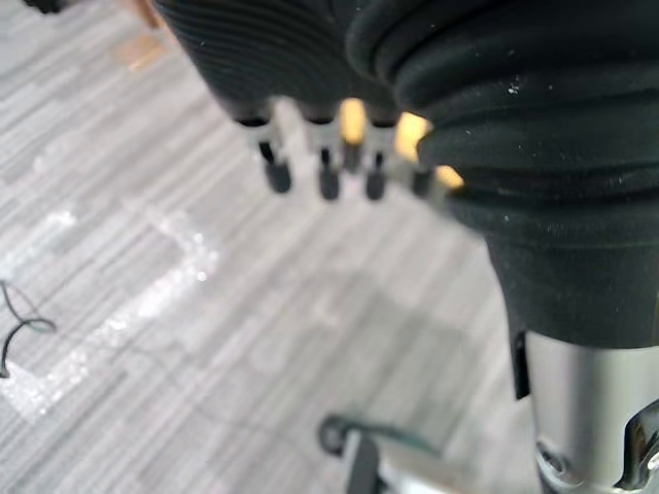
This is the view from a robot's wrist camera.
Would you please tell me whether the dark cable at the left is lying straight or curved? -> The cable is curved.
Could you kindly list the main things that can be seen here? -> There are black ribbed parts, yellow pieces, a silver metal part, a grey plank-patterned floor, a dark cable and a blurry dark and pale object.
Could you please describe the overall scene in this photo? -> The camera looks down at a floor with a grey, wood-like plank pattern, which is out of focus. Black ribbed parts and a silver metal piece fill much of the top and right of the view, with some yellow pieces among them. A dark cable lies on the floor at the left, and a blurry object with dark and pale parts is near the bottom.
which is nearer, the surface at (416, 296) or the surface at (397, 60)
Format: JSON -> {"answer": "surface at (397, 60)"}
How far away does the floor near (154, 309) sit from the point where this was shot? Use centimeters. Format: JSON -> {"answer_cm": 57.9}
